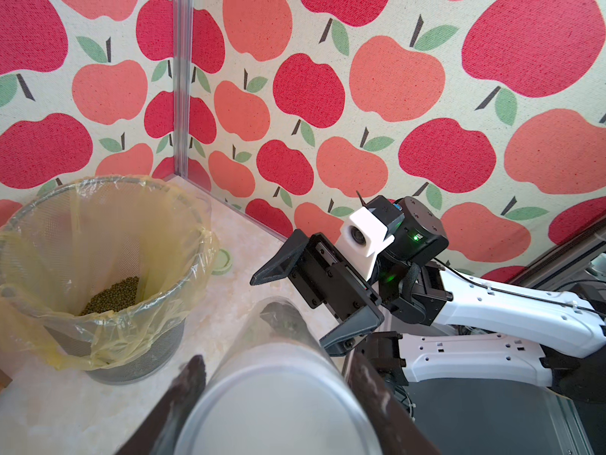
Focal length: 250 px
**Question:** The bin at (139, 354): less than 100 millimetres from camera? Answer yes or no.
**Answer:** No

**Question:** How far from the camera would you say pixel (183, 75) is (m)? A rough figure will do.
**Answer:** Estimated at 0.69 metres.

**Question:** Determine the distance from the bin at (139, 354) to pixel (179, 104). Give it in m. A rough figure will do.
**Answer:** Best guess: 0.68 metres.

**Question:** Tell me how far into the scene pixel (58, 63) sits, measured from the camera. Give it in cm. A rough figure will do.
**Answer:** 43 centimetres or so.

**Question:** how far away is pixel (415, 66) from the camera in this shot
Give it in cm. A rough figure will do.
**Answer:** The depth is 52 centimetres.

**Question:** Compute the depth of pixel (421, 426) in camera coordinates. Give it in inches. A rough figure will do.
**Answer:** About 23 inches from the camera.

